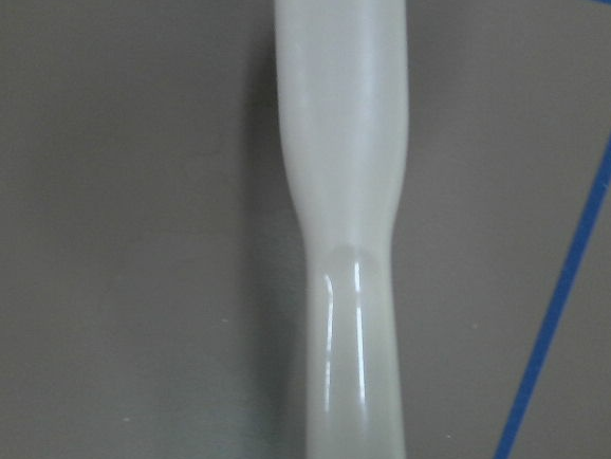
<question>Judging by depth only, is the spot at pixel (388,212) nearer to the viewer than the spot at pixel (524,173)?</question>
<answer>Yes.</answer>
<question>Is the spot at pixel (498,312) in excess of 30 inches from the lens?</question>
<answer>No.</answer>
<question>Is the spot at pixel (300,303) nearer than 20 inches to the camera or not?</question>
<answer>Yes.</answer>
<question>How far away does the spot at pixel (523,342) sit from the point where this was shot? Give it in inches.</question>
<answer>12.6 inches.</answer>
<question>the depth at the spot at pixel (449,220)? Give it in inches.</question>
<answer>11.9 inches.</answer>
